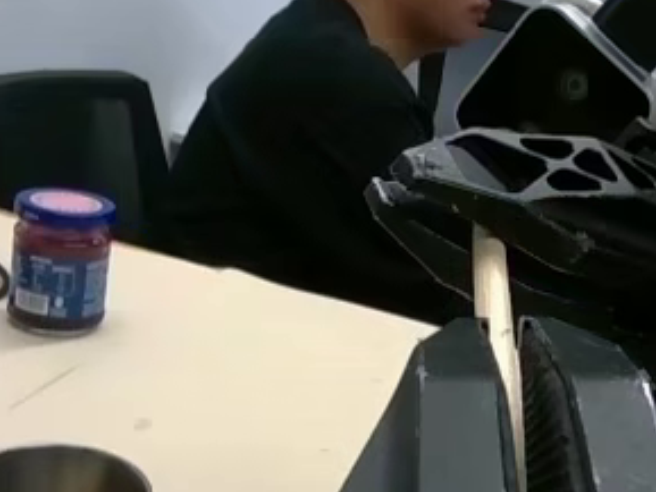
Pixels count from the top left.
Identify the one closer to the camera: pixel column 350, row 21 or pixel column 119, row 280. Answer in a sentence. Looking at pixel column 350, row 21 and pixel column 119, row 280, what sits nearer the lens is pixel column 119, row 280.
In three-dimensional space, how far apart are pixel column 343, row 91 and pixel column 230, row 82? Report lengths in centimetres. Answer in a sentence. The real-world distance between pixel column 343, row 91 and pixel column 230, row 82 is approximately 13.6cm.
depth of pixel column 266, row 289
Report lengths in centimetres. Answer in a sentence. In this image, the depth of pixel column 266, row 289 is roughly 78.5cm.
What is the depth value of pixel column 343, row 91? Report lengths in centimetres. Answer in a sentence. Looking through the camera, pixel column 343, row 91 is about 96.7cm away.
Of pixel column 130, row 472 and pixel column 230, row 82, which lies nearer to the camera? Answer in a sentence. Between pixel column 130, row 472 and pixel column 230, row 82, the one closer to the camera is pixel column 130, row 472.
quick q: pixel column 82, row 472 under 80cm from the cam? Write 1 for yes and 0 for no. 1
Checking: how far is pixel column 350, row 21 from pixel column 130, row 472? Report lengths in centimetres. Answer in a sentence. Taking depth into account, pixel column 350, row 21 and pixel column 130, row 472 are 77.9cm apart.
